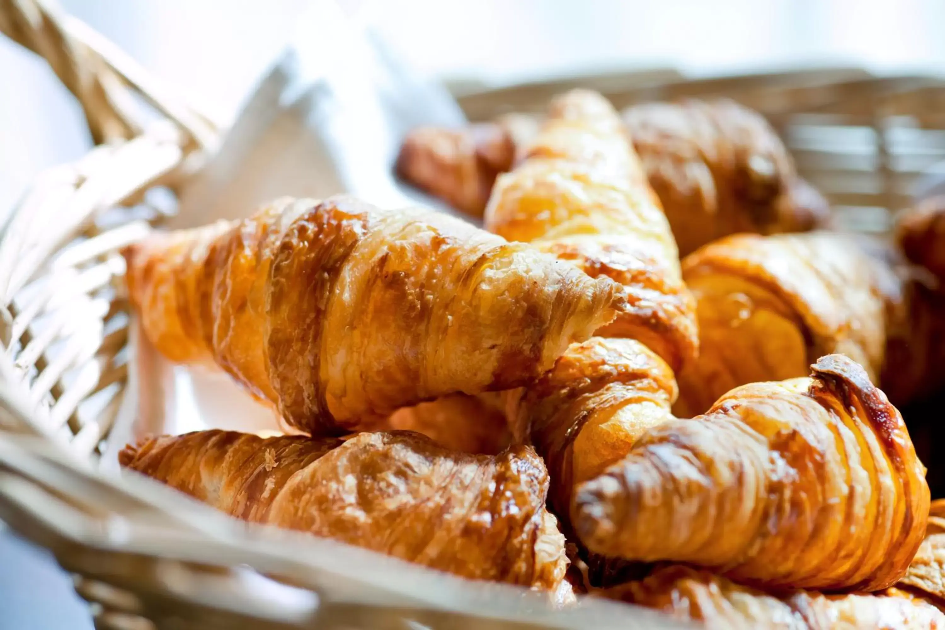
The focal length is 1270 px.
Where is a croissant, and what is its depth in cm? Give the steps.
Location: (359, 306)
Edge pixels: (128, 291), (612, 317)
Span in pixels = √((612 - 128)² + (317 - 291)²) = 485 px
Real span ≈ 13.0 cm
Distance from the camera = focal length × real span / span in pixels = 1270 × 13.0 / 485 = 34.0 cm
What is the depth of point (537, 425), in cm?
35.6
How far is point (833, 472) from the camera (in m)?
0.31
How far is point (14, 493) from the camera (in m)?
0.26
